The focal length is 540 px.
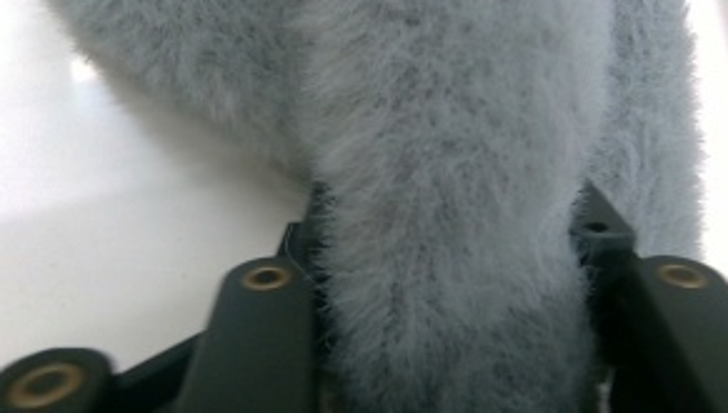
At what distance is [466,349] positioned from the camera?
7.2 centimetres

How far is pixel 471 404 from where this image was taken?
7.1cm

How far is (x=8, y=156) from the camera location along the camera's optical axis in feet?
0.39

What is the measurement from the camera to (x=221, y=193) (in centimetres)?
11.9

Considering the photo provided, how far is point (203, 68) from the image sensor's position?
9.9 cm

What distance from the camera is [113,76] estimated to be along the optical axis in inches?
4.63

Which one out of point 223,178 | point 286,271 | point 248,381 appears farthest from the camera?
point 223,178

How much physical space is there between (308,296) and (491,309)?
0.03 metres

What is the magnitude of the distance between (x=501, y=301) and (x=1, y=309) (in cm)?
10.3

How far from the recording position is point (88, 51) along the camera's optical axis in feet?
0.38

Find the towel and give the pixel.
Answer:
(441,153)

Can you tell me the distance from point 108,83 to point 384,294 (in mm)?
85

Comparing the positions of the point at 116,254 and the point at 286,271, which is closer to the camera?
the point at 286,271

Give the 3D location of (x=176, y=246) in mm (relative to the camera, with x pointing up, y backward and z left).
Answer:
(-9, -125, 41)

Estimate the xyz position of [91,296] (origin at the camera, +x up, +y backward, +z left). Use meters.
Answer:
(-0.019, -0.120, 0.058)

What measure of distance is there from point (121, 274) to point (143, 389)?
0.06 meters

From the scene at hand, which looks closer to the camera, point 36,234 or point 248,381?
point 248,381

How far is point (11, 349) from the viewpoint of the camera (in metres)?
0.12
